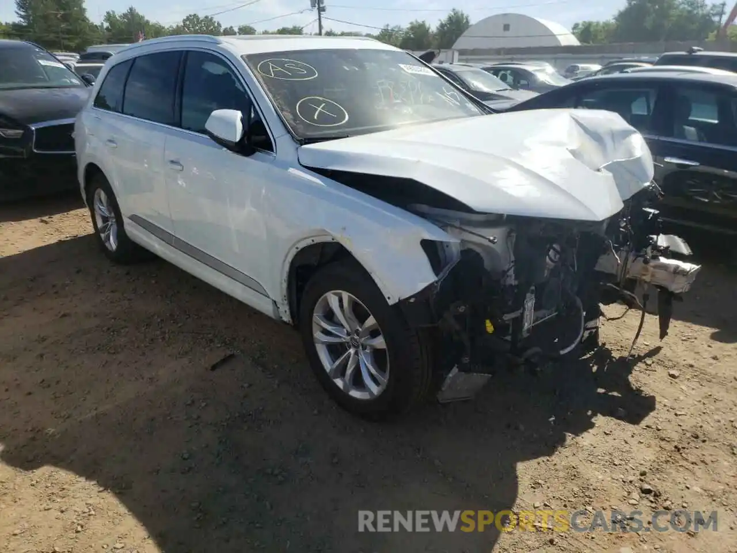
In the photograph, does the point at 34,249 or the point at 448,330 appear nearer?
the point at 448,330

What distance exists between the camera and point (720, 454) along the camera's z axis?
9.73 ft

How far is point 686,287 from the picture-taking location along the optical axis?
3.15 m

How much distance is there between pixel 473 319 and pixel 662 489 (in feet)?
3.82

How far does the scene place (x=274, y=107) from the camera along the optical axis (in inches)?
132

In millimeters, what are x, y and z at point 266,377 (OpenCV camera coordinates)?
(-620, 617, 3650)

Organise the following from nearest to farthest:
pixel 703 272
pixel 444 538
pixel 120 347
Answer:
1. pixel 444 538
2. pixel 120 347
3. pixel 703 272

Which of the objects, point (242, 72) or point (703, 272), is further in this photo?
point (703, 272)

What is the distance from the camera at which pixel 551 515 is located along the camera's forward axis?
261cm

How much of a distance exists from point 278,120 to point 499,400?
79.0 inches

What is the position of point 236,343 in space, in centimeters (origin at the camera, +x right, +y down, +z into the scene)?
(-89, 45, 405)

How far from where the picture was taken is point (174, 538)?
2518 mm

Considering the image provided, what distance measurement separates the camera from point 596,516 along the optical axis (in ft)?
8.56

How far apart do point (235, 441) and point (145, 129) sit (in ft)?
8.09

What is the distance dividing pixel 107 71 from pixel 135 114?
0.86 m

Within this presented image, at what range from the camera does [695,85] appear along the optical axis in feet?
16.9

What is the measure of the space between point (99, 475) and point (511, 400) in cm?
219

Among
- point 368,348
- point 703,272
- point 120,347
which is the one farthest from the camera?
point 703,272

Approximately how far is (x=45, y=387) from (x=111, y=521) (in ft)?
4.49

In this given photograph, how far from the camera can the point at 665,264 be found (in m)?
3.11

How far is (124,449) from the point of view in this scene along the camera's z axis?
3.06 m

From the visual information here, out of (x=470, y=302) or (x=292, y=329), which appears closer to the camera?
(x=470, y=302)

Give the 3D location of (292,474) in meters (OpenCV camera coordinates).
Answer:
(-0.37, 0.95, 2.88)
